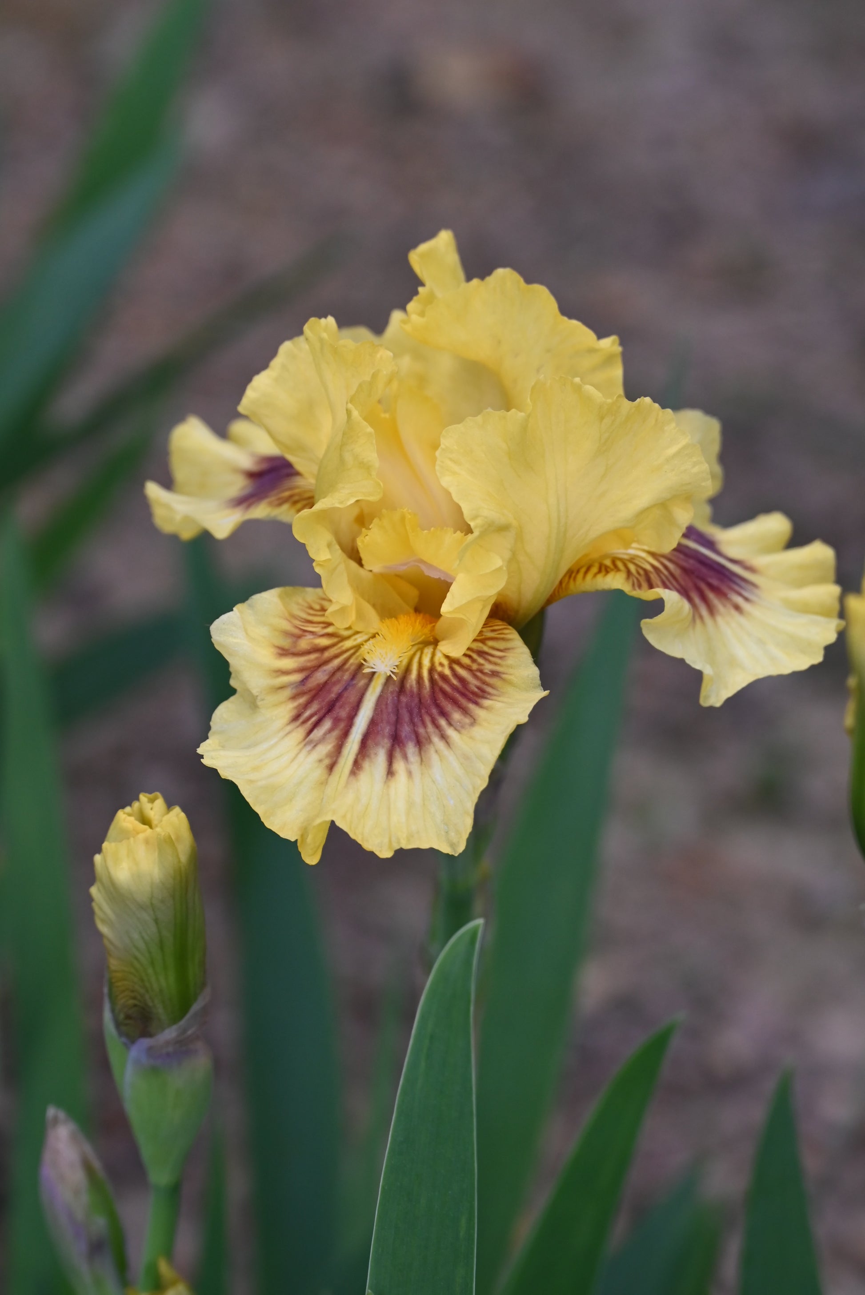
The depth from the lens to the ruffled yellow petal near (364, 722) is 33.5 cm.
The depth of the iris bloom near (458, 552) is 34.3 cm.
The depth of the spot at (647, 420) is 34.2 cm.
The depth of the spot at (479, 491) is 34.0 cm.
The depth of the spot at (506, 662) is 34.2 cm.
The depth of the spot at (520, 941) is 46.6 cm.
